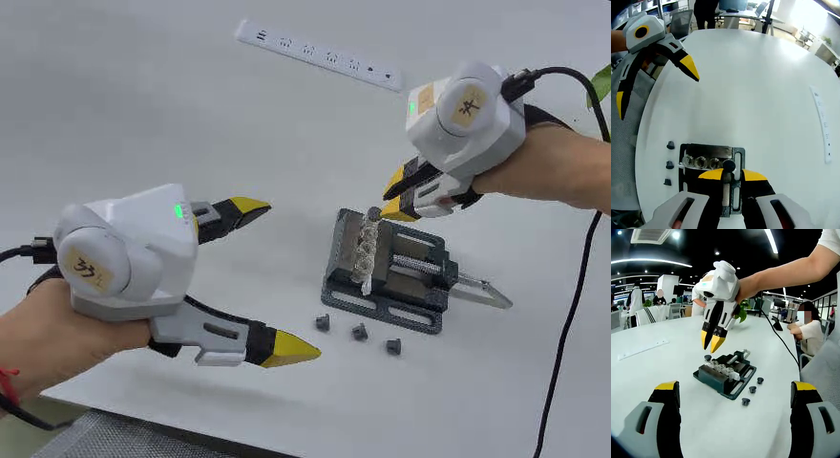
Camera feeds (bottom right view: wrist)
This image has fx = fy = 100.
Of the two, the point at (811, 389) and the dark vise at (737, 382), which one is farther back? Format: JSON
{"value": "dark vise at (737, 382)"}
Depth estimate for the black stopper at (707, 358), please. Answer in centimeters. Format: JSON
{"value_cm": 25.0}
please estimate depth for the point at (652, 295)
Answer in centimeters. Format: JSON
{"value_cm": 418.3}
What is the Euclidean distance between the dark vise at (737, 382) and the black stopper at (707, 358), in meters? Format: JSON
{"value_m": 0.102}
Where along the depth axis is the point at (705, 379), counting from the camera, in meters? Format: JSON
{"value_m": 0.238}
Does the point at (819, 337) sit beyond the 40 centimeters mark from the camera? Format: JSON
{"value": true}
